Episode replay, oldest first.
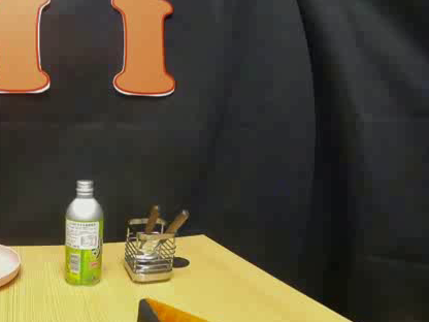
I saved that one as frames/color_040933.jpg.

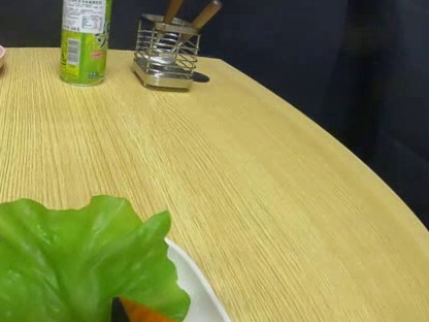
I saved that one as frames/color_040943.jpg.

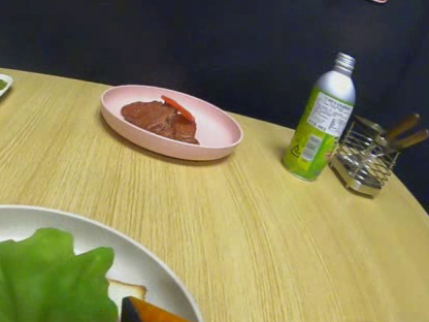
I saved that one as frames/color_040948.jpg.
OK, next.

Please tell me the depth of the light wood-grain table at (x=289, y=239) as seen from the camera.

0.340m

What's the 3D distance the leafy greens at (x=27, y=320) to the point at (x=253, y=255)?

0.213m

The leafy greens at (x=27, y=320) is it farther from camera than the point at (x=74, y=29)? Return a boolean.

false

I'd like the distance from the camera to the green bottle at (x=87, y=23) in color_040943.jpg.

0.362m

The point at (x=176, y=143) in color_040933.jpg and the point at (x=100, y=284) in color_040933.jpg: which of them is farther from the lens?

the point at (x=176, y=143) in color_040933.jpg

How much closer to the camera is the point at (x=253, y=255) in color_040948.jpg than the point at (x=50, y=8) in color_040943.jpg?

0.275m

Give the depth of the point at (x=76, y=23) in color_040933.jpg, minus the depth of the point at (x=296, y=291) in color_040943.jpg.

0.513m

